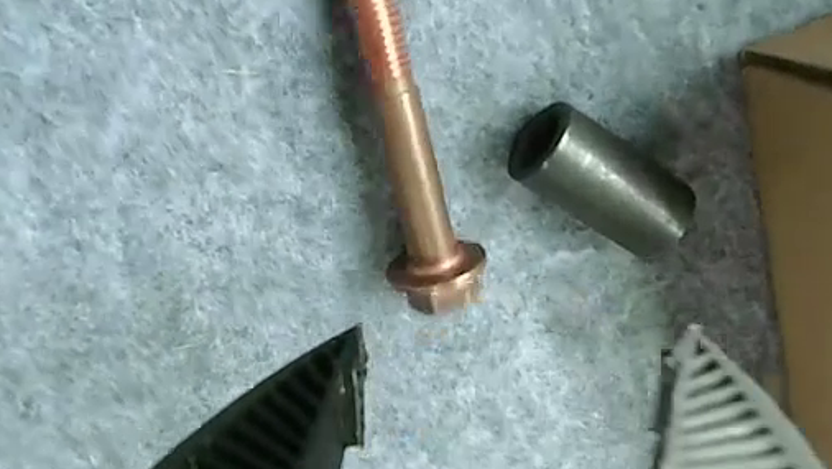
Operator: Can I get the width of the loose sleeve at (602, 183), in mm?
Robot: 17 mm.
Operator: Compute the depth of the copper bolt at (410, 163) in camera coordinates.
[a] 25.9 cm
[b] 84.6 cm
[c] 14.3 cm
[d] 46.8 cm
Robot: [c] 14.3 cm
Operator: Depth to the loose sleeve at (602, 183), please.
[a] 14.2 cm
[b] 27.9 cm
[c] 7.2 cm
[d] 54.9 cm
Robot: [a] 14.2 cm
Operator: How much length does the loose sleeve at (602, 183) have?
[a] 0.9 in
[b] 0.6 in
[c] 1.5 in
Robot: [c] 1.5 in
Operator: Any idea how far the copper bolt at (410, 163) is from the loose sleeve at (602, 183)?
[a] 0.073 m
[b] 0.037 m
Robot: [b] 0.037 m
